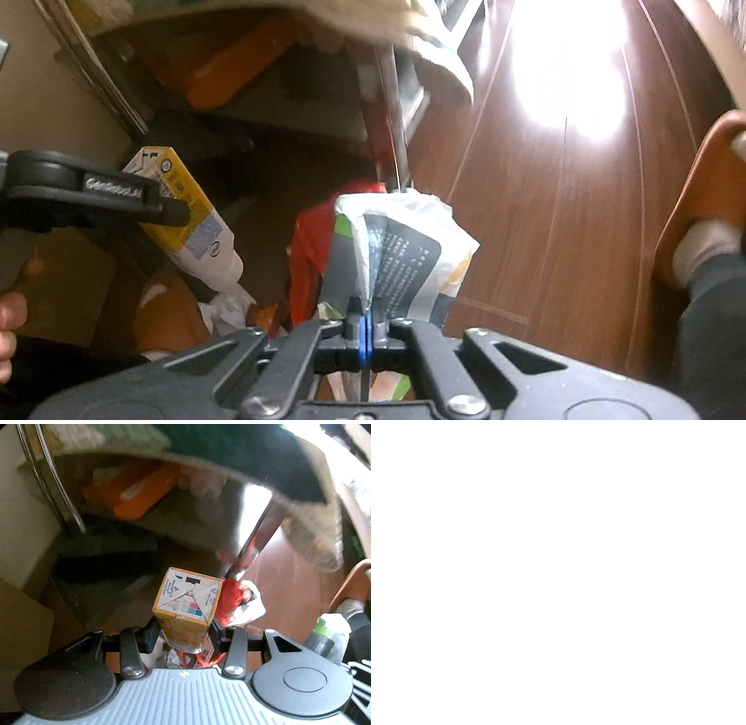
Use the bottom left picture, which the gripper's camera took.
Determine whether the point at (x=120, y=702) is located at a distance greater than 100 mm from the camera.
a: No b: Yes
a
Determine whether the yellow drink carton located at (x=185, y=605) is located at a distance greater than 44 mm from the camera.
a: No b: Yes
b
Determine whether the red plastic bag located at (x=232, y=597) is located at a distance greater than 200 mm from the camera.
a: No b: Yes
b
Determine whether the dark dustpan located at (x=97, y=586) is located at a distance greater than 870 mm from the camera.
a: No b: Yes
a
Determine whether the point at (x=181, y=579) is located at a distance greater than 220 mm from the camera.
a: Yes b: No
b
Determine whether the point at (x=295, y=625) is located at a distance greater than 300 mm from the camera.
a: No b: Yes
b
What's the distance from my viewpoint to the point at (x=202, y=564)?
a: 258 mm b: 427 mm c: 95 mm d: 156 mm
b
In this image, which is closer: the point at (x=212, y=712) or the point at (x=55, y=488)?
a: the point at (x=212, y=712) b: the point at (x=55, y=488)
a
